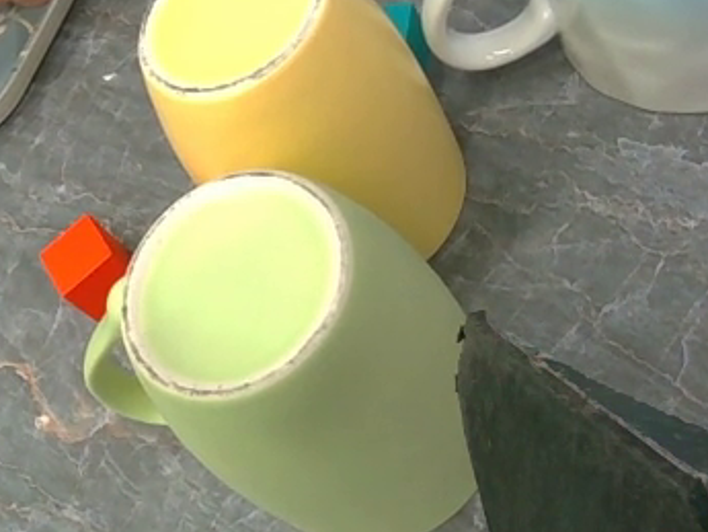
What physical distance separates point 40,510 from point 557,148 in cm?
21.7

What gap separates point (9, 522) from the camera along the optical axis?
1.006 feet

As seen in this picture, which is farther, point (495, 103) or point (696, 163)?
point (495, 103)

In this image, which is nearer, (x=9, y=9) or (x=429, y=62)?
(x=429, y=62)

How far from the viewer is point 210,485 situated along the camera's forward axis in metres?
0.288

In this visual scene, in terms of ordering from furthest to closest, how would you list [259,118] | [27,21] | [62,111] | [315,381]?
[27,21] > [62,111] > [259,118] > [315,381]

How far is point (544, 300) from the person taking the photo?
0.281m

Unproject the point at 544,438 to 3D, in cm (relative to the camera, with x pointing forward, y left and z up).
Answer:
(11.6, -2.3, -2.1)

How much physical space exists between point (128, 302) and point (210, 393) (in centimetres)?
3.3

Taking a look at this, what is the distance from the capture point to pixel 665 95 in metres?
0.288

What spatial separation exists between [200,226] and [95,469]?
0.458 feet

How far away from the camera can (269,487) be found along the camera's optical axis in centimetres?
21.3

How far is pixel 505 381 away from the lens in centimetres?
13.0

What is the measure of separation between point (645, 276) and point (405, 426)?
9.9 cm

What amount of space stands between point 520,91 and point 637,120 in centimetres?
4.0

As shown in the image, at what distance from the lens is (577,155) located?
0.299 metres

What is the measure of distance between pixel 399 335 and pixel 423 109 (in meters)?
0.092

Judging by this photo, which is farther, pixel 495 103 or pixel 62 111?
pixel 62 111

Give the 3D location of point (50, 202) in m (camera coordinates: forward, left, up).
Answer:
(0.370, 0.132, 0.028)

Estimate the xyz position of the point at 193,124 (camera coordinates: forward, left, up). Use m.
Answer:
(0.232, 0.043, 0.038)

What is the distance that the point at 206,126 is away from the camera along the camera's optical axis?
0.231 metres

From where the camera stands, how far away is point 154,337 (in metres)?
0.195

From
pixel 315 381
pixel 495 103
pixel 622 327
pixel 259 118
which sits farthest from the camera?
pixel 495 103
